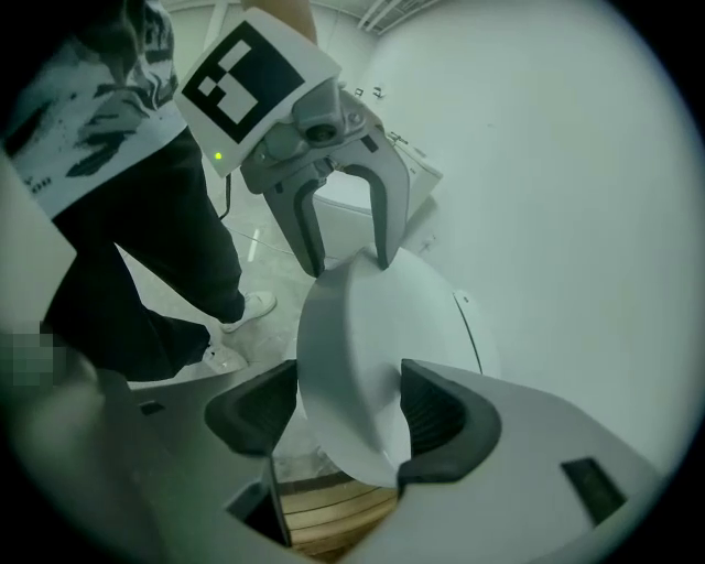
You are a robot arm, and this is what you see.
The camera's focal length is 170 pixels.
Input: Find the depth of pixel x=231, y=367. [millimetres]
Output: Approx. 511 millimetres.
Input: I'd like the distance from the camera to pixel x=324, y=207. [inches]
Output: Approx. 30.9 inches.
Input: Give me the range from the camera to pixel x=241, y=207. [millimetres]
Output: Approx. 971 millimetres.
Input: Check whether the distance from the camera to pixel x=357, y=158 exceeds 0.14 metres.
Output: No.
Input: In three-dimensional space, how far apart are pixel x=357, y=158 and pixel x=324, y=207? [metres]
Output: Approx. 0.749 metres.
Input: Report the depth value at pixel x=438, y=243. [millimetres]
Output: Approx. 783 millimetres.
